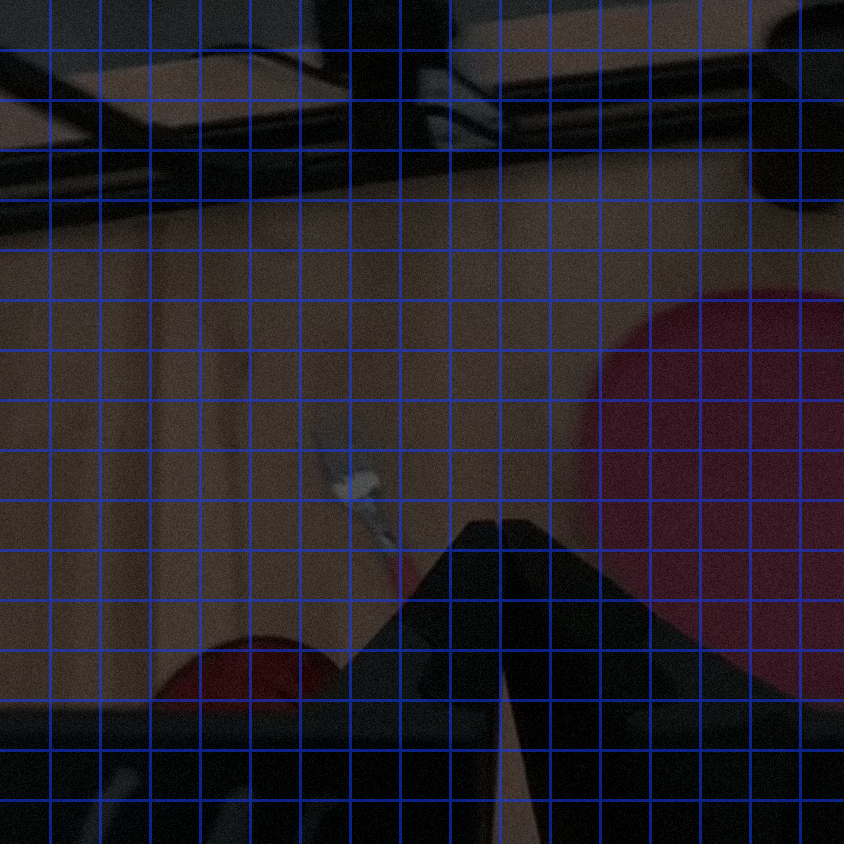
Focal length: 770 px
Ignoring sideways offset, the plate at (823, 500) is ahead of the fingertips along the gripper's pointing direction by 11.4 inches.
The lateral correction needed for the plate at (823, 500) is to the right.
